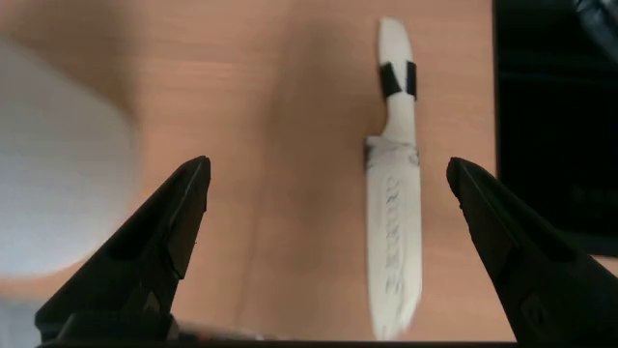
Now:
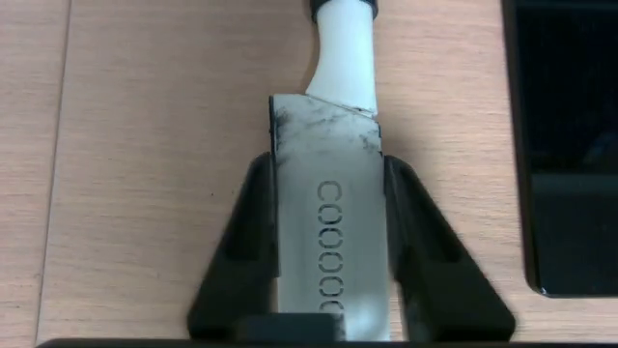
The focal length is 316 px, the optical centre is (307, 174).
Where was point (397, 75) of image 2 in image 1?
[432, 130]
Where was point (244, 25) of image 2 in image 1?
[353, 99]
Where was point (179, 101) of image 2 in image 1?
[318, 134]
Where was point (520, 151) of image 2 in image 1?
[500, 175]
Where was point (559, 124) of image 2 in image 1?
[525, 162]
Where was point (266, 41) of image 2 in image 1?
[364, 108]
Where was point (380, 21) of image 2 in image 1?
[425, 101]
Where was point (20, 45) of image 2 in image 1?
[246, 103]
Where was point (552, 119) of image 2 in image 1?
[521, 159]
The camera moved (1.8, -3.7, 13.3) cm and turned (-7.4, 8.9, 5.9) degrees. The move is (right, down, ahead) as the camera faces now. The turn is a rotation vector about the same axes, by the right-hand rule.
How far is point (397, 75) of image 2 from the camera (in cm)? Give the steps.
Match in image 1: (432, 130)
Lens distortion: small
With the camera's turn undone = (432, 130) rotated by (7.4, -8.9, -5.9) degrees = (374, 80)
Disparity in x = 374 − 397 = -23 px
Pixels from centre = 374 − 307 = 67 px
Depth = (focal length × move right − pixels from centre × move ahead) ÷ disparity = (316 × 1.8 − 67 × 13.3) ÷ (-23) = (568.8 − 891.1) ÷ (-23) = -322.3 ÷ (-23) = 14.0 cm
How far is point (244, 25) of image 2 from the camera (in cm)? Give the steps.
Match in image 1: (353, 99)
Lens distortion: small
With the camera's turn undone = (353, 99) rotated by (7.4, -8.9, -5.9) degrees = (294, 53)
Disparity in x = 294 − 244 = 50 px
Pixels from centre = 294 − 307 = -13 px
Depth = (focal length × move right − pixels from centre × move ahead) ÷ disparity = (316 × 1.8 − (-13) × 13.3) ÷ 50 = (568.8 − (-172.9)) ÷ 50 = 741.7 ÷ 50 = 14.8 cm
